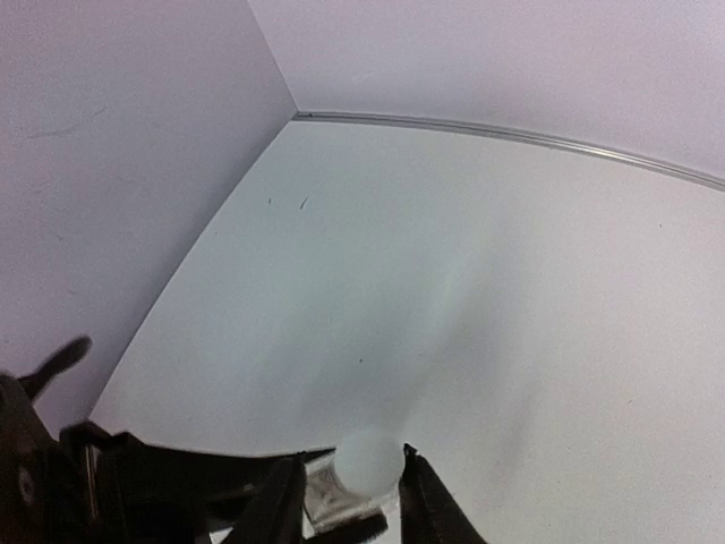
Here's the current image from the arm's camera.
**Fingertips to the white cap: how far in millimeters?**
Approximately 8 mm

